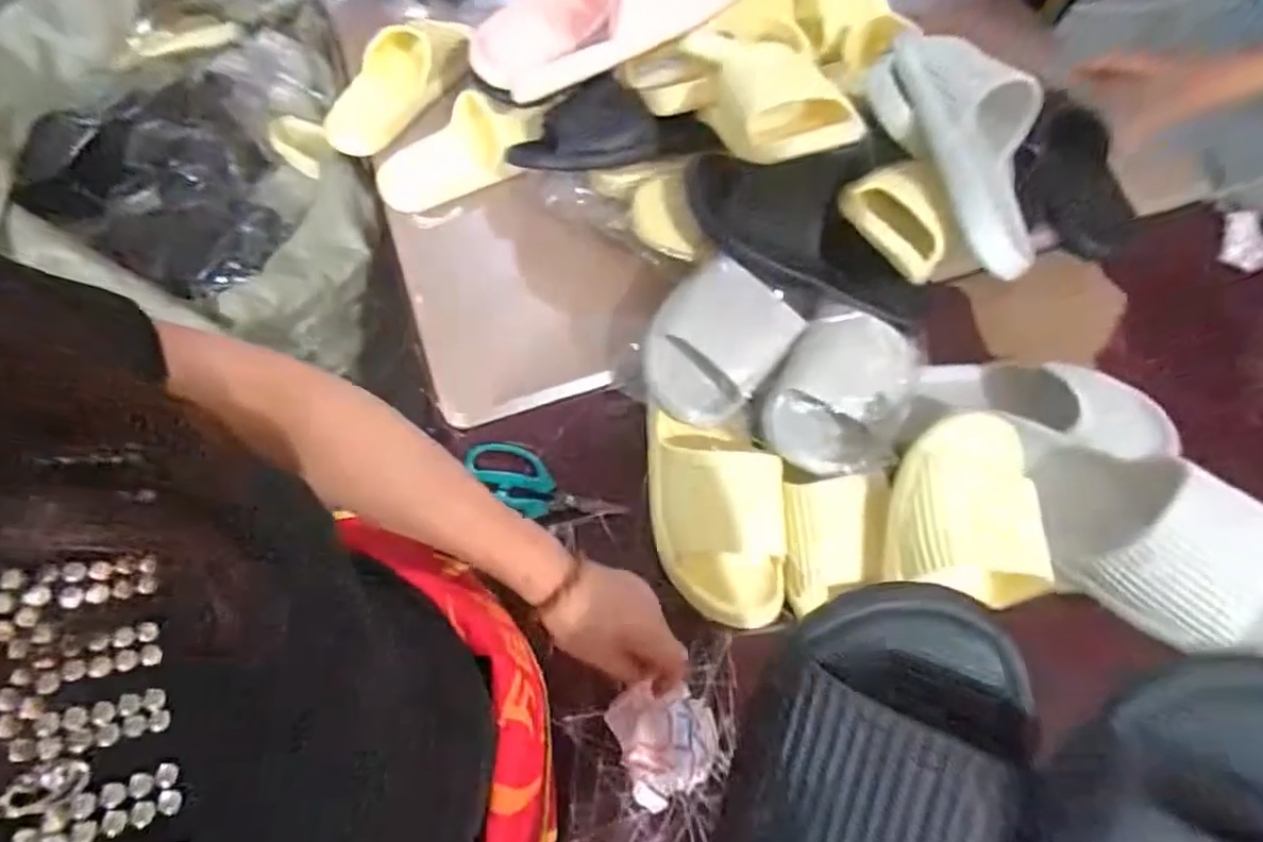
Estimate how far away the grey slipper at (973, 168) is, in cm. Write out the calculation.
Edges: (887, 51), (1034, 262)
True span across the line of sight ≈ 22.5 cm
Span in the image = sqrt((1034 - 887)^2 + (262 - 51)^2) = 257 px
Focal length ≈ 640 px
Distance from the camera = focal length * true span / span in the image = 640 * 22.5 / 257 = 56.0 cm
